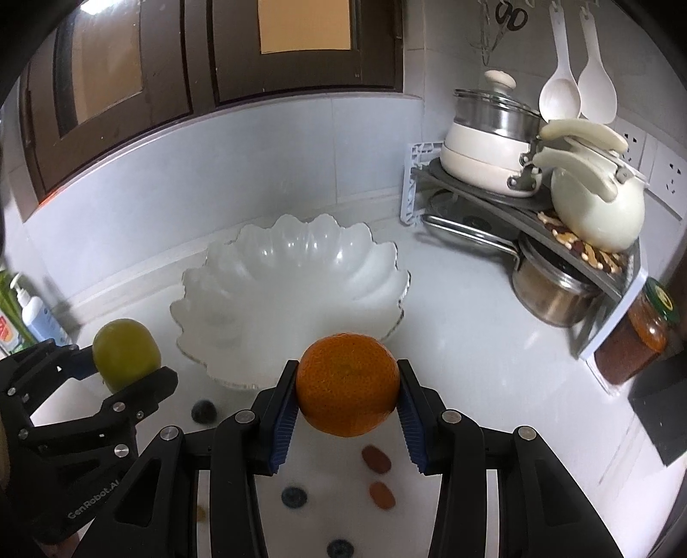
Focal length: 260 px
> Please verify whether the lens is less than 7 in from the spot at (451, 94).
nope
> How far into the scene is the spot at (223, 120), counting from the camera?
11.4 in
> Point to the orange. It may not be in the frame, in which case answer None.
(349, 384)
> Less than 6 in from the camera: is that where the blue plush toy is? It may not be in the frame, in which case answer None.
None
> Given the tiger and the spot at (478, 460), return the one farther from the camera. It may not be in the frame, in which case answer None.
None
